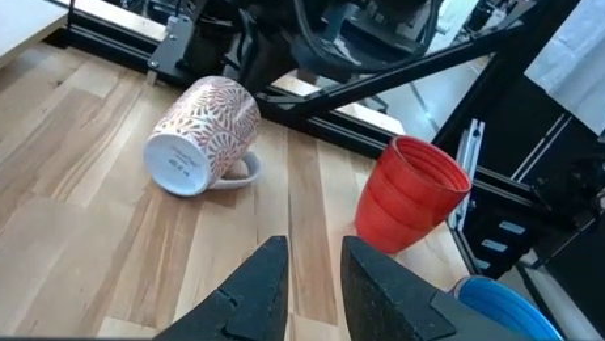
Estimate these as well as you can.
Looking at this photo, is the spot at x=113, y=335 farther from the camera than the spot at x=81, y=72?
Answer:
no
Estimate how far from the lens the spot at x=546, y=299 is. Report lengths in cm.
Answer:
224.6cm
If I'm looking through this camera, how far away is the spot at x=591, y=274? Report lengths in cm.
Answer:
219.9cm
Depth-wise, which is further back, the spot at x=155, y=265 or the spot at x=397, y=50?
Answer:
the spot at x=397, y=50
Report the point-to-point distance between the spot at x=591, y=274 and the spot at x=81, y=72. Report lengths in cm.
Answer:
251.7cm
If you stretched a string from the spot at x=113, y=335 straight to the spot at x=311, y=22, how long would it be? Report lengths in cm.
Answer:
29.0cm
how about the spot at x=311, y=22, is it farther than 60cm from the camera
Answer:
no
Based on this photo, what's the distance between the spot at x=546, y=299 and the spot at x=397, y=50? Report lengths in cm.
Answer:
165.2cm
